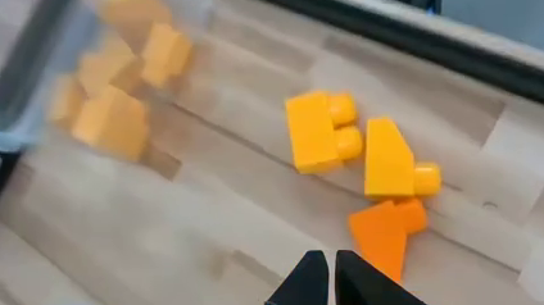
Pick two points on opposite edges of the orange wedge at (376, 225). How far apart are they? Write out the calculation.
Real size ≈ 4.7 cm
Endpoints: (351, 213), (407, 240)
Size in the image = √((407 − 351)² + (240 − 213)²) = 62 px
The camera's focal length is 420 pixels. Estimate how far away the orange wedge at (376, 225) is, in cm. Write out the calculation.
Distance = focal length × real size / size in the image = 420 × 4.7 / 62 = 31.8 cm
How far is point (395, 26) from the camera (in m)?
0.36
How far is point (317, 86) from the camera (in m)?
0.39
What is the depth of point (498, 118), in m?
0.34
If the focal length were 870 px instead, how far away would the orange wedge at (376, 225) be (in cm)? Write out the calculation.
Distance = focal length × real size / size in the image = 870 × 4.7 / 62 = 66.0 cm
